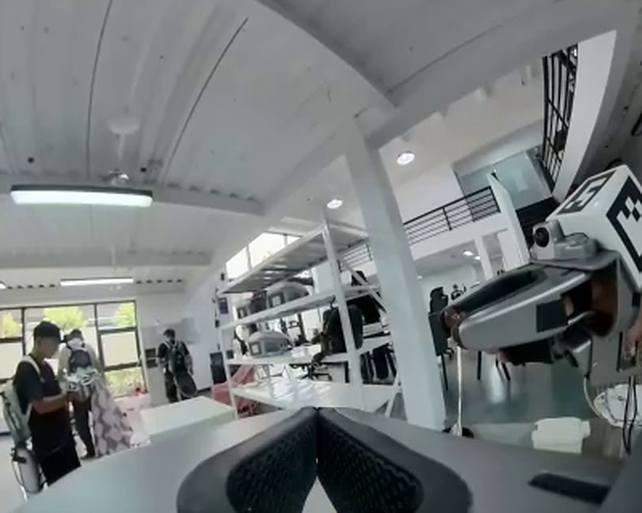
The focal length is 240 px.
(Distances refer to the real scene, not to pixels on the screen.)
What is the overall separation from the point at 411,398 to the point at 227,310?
5.28m

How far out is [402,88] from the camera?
1.74 m

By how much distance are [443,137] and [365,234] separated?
6.37m

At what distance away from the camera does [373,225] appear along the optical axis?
1.88 metres

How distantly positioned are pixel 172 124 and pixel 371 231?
178.6cm

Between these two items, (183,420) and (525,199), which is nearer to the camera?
(183,420)

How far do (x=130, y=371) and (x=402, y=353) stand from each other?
5294mm

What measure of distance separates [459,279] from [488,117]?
19.304 feet

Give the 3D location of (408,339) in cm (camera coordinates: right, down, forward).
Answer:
(63.2, 58.2, 161.0)

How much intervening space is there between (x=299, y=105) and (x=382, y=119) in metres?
0.69

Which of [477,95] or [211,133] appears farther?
[477,95]

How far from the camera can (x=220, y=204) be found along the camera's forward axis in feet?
8.77

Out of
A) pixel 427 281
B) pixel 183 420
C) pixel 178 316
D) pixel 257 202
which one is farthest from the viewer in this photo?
pixel 427 281

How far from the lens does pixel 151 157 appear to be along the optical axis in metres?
1.86

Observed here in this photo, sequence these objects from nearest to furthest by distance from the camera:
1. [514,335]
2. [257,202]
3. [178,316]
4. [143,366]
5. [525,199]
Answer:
[514,335] → [257,202] → [143,366] → [178,316] → [525,199]

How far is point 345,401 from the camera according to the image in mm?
1618

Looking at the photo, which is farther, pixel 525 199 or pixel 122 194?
pixel 525 199

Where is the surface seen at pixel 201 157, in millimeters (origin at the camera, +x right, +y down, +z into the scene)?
(-1105, -949, 2090)

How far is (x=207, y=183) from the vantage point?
2.46m

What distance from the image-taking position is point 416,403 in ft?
4.92

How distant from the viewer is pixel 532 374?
1800 mm

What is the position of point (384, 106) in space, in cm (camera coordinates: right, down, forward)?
(49.3, -118.8, 175.8)

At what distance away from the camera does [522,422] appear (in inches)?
44.22
